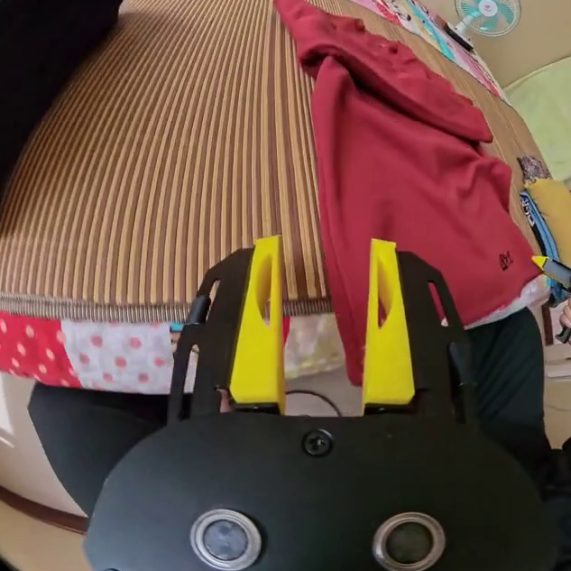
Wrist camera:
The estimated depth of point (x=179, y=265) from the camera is 6.8 inches.
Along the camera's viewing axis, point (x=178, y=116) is 7.6 inches out.
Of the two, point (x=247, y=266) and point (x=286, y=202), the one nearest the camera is point (x=247, y=266).
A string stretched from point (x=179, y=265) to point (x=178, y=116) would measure 5.6 inches.
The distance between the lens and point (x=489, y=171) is 13.2 inches.
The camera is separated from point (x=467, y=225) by 11.5 inches.
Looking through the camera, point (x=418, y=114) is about 12.0 inches away.
